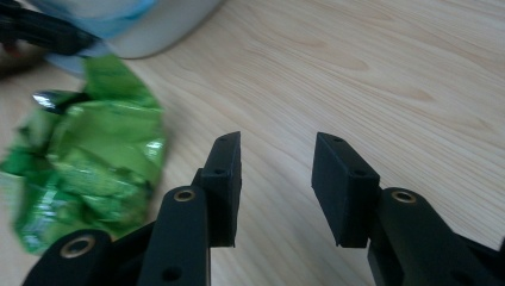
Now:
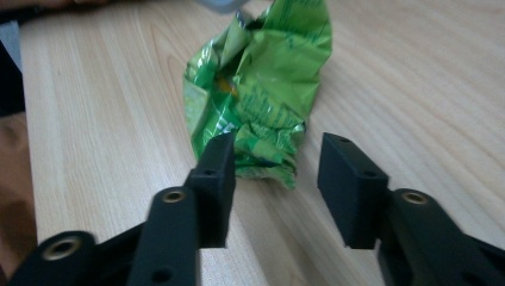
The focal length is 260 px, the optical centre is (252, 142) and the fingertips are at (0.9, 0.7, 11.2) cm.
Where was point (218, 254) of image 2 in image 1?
out of view
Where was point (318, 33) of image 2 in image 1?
[141, 95]
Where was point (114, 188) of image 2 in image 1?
out of view
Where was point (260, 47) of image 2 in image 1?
[81, 119]
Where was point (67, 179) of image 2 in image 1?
out of view
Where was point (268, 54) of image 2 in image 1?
[96, 123]
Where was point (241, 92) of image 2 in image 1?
[61, 168]
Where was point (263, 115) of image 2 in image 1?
[91, 186]
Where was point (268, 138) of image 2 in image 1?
[105, 207]
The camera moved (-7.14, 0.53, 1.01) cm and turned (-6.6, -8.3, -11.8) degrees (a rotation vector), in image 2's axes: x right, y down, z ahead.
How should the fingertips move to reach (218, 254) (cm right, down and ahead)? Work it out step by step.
In image 1: out of view, so can't triangulate
Estimated depth ≈ 13.9 cm
Right of the camera = (x − centre x) × depth / focal length = (218 − 252) × 13.9 / 260 = -1.8 cm
Down from the camera = (y − centre y) × depth / focal length = (254 − 142) × 13.9 / 260 = 6.0 cm
Offset = (right, down, depth) − fingertips = (-1.8, 6.0, 13.9) − (0.9, 0.7, 11.2) = (-2.7, 5.3, 2.7) cm
Between the fingers? no
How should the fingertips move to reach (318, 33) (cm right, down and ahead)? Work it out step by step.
In image 1: (141, 95)
Lens distortion: small
With the camera's turn undone = (141, 95) rotated by (6.6, 8.3, 11.8) degrees = (195, 49)
Shift in x = 195 − 318 = -123 px
Pixels from centre = 195 − 252 = -57 px
Depth = (focal length × move right − pixels from centre × move ahead) / shift = (260 × (-7.14) − (-57) × 1.01) / (-123) = (-1856.4 − (-57.57)) / (-123) = -1798.83 / (-123) = 14.6 cm
Right of the camera = (x − centre x) × depth / focal length = (318 − 252) × 14.6 / 260 = 3.7 cm
Down from the camera = (y − centre y) × depth / focal length = (33 − 142) × 14.6 / 260 = -6.1 cm
Offset = (right, down, depth) − fingertips = (3.7, -6.1, 14.6) − (0.9, 0.7, 11.2) = (2.8, -6.8, 3.4) cm
Between the fingers? no
